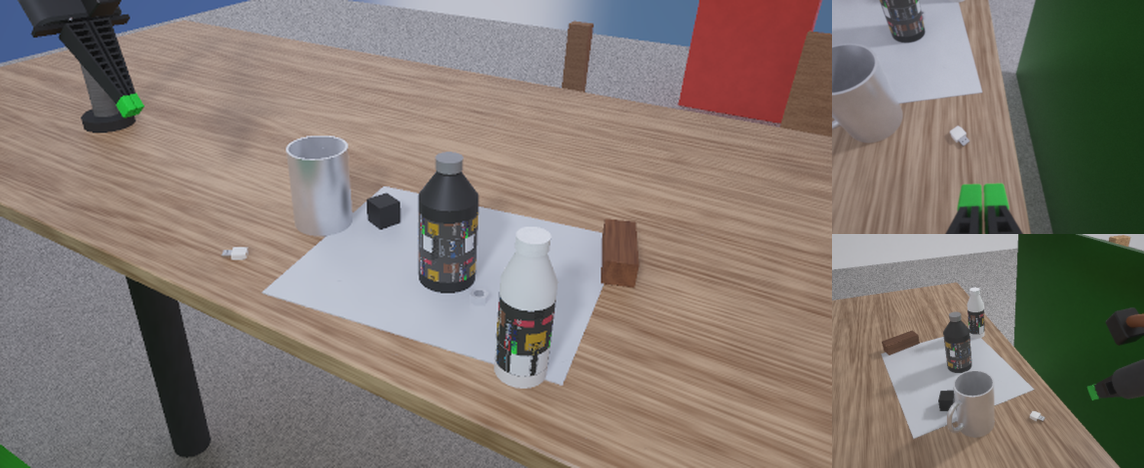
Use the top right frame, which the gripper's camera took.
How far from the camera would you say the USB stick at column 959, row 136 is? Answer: Looks like 30.5cm.
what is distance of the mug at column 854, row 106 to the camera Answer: 22.7cm or so.
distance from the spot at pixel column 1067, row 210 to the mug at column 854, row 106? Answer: Estimated: 88.3cm.
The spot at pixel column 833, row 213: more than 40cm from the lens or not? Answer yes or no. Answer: no
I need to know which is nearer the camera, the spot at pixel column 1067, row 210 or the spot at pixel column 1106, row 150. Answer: The spot at pixel column 1106, row 150, I think.
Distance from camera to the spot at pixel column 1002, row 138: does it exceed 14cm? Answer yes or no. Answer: yes
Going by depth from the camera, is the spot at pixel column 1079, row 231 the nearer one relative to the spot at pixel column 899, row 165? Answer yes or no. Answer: no
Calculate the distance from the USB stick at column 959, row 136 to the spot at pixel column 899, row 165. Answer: Just about 9.0cm.
